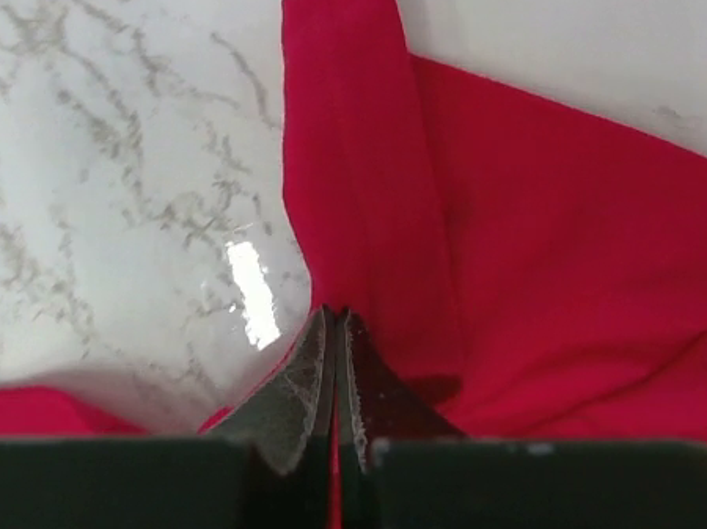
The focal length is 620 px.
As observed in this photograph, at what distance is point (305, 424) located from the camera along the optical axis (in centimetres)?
8.3

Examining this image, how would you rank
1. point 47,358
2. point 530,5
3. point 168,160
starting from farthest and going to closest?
point 47,358 > point 168,160 > point 530,5

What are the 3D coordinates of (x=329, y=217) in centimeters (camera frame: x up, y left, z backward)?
(1.3, 0.6, -16.3)

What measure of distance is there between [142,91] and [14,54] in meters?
0.040

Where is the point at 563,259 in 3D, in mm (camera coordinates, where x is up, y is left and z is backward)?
(1, -56, -164)

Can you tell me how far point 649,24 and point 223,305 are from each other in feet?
0.460

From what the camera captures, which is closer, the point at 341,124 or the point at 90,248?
the point at 341,124

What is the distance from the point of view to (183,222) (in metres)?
0.182

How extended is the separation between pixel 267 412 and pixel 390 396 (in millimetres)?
19

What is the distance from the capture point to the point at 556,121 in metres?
0.158

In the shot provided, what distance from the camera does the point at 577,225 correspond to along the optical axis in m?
0.161

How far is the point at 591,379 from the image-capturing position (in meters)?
0.169

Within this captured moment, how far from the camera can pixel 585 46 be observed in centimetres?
15.7

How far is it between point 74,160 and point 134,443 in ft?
0.550

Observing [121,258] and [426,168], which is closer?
[426,168]

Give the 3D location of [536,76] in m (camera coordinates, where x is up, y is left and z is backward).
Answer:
(0.050, -0.048, -0.160)

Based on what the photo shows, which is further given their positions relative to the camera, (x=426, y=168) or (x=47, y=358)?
(x=47, y=358)

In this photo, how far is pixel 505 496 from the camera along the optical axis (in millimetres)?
33

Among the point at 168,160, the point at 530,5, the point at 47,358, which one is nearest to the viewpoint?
the point at 530,5

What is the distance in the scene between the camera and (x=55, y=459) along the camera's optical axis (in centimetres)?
3.4

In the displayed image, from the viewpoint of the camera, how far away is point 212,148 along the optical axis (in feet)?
0.574

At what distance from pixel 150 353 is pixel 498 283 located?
109 mm
